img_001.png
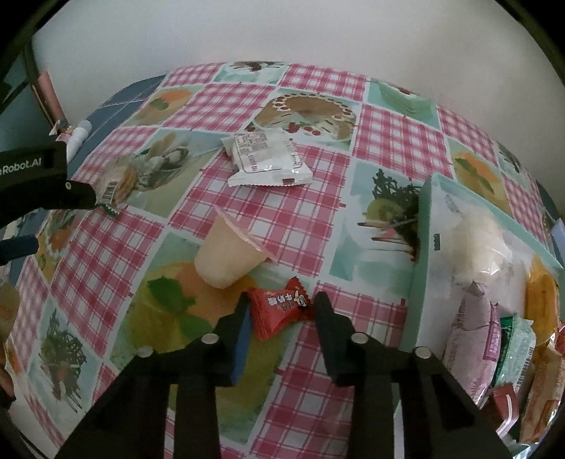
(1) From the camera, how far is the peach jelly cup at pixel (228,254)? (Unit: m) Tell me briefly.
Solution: About 0.114 m.
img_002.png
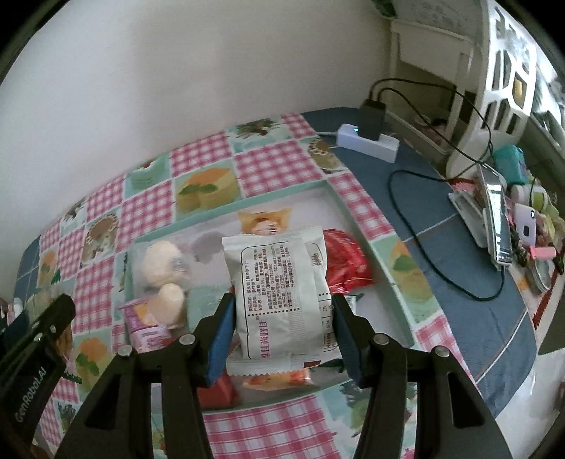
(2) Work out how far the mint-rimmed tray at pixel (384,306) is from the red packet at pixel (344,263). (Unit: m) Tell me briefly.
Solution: About 0.070 m, straight-line.
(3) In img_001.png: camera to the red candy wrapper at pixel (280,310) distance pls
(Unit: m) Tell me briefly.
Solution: About 0.113 m from the camera.
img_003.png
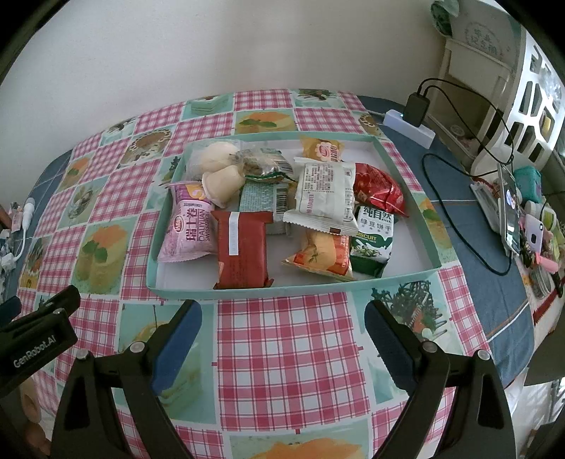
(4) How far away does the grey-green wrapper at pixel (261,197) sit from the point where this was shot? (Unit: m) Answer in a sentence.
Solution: I'd say 0.224 m.
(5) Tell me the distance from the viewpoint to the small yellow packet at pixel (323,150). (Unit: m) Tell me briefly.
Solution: 0.241 m from the camera.
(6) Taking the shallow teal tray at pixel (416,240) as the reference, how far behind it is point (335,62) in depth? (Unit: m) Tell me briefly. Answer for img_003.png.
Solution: Estimated 0.168 m.
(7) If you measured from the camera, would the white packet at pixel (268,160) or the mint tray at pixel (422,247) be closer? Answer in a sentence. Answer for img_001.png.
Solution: The mint tray is closer to the camera.
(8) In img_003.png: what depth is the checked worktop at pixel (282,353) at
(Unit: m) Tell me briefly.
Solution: 0.170 m from the camera.
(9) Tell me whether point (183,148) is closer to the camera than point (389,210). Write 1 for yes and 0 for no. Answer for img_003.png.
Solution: 0
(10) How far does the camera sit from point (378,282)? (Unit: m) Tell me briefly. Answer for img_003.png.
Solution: 0.188 m from the camera.
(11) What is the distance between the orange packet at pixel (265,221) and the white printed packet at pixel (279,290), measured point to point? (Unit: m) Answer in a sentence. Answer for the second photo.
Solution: That's roughly 0.135 m.
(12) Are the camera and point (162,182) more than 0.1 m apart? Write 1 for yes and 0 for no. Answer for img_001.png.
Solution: 1
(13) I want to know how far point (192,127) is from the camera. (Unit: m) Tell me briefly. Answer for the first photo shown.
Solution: Approximately 0.224 m.
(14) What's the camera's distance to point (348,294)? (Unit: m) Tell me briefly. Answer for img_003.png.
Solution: Roughly 0.200 m from the viewpoint.
